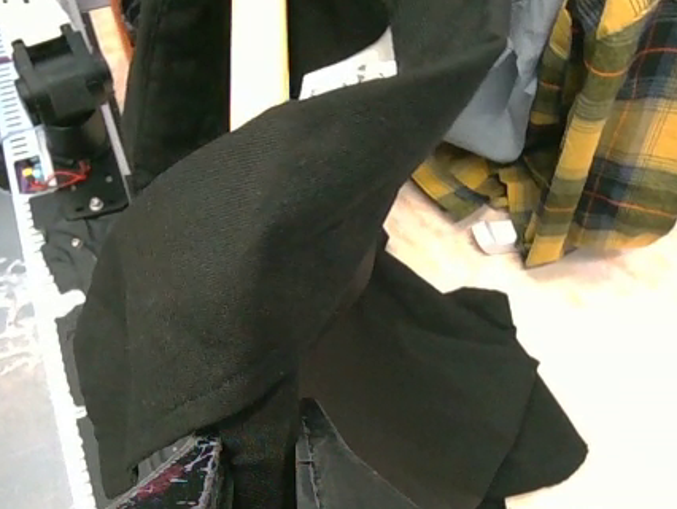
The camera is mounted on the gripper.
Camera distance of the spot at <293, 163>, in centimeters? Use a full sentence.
The camera sees the spot at <293, 163> at a depth of 11.5 cm.
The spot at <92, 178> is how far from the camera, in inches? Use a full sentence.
Looking through the camera, the spot at <92, 178> is about 26.5 in away.
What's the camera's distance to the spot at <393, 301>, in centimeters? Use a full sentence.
The spot at <393, 301> has a depth from the camera of 59.9 cm.
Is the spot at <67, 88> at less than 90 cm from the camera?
Yes
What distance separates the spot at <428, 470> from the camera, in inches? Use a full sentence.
The spot at <428, 470> has a depth from the camera of 20.6 in.
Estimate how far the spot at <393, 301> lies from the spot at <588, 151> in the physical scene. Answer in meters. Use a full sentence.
The straight-line distance between the spot at <588, 151> and the spot at <393, 301> is 0.209 m.
